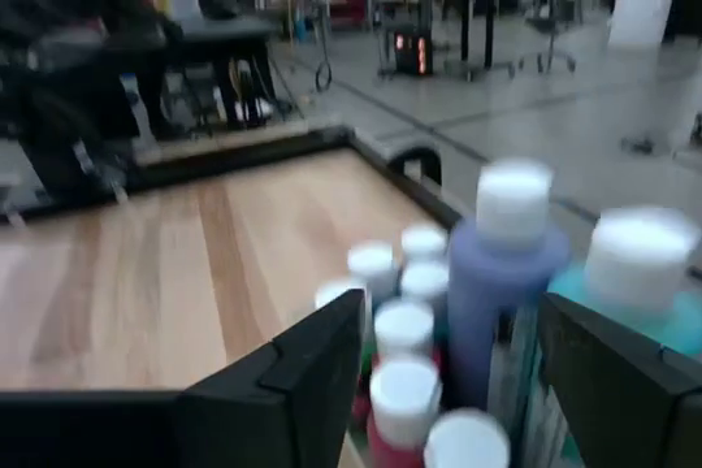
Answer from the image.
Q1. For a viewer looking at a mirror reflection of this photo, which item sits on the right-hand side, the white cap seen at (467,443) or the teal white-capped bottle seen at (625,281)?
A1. the white cap

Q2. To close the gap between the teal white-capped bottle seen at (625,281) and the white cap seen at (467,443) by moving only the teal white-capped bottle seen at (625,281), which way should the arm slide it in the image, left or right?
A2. left

